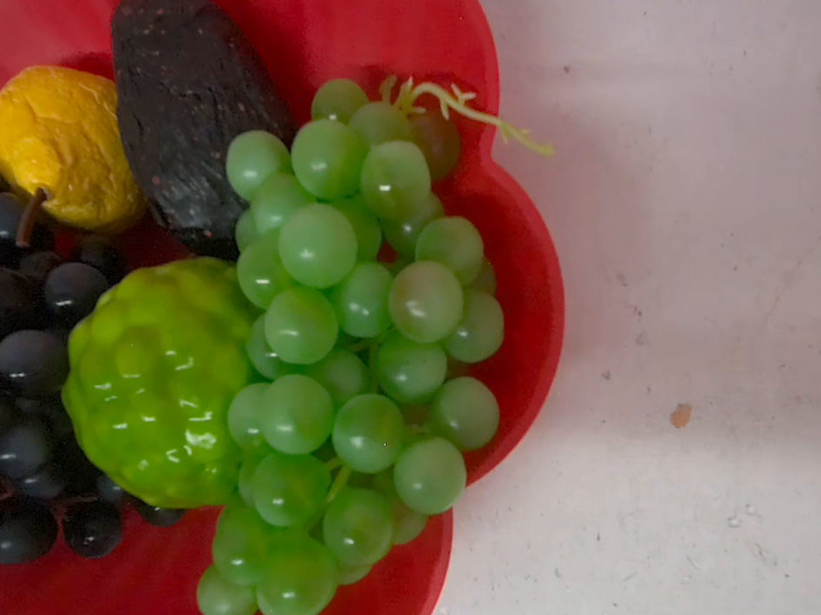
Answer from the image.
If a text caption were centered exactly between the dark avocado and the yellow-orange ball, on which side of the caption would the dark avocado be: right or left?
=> right
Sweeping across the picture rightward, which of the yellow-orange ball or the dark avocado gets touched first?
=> the yellow-orange ball
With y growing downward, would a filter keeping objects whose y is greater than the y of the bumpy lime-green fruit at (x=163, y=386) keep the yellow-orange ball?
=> no
